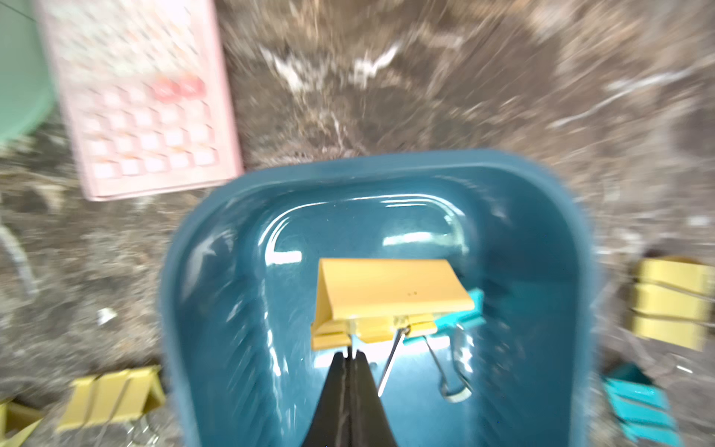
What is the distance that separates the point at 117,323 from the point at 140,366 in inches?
1.24

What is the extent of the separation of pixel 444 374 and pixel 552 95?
17.6 cm

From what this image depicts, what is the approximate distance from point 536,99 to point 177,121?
7.83 inches

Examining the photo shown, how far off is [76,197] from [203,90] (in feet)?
0.336

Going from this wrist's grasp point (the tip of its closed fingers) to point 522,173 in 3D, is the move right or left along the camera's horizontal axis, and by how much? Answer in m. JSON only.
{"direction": "right", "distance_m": 0.061}

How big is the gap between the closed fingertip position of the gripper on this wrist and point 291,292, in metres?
0.073

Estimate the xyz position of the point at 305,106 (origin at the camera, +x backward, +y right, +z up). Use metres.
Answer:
(-0.143, -0.025, 0.062)

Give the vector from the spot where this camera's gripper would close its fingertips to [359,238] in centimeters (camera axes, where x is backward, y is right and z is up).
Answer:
(-5.9, 0.6, 4.1)

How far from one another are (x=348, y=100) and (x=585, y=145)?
14.6 cm

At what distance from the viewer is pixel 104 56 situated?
0.398ft

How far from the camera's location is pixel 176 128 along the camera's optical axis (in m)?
0.128

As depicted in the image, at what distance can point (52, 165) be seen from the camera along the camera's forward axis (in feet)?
0.472

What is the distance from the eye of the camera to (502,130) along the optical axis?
0.149 meters

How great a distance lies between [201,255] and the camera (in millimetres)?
104

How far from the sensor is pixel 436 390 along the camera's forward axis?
17.0cm

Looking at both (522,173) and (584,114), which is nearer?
(522,173)

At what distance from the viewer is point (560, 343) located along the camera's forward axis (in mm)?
103

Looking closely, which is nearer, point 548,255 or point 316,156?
point 548,255

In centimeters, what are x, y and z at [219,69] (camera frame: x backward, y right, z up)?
(-12.7, -6.5, 7.3)

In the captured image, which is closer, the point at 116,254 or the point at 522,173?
the point at 522,173

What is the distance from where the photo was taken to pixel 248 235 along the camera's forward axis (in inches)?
5.64

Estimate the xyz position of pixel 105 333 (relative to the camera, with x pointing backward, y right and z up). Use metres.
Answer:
(-0.162, -0.158, -0.067)

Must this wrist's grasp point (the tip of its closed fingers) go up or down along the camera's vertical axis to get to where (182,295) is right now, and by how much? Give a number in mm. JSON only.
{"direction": "up", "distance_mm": 24}

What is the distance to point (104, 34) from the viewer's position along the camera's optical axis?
12.0 centimetres

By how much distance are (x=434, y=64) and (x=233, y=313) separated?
0.564ft
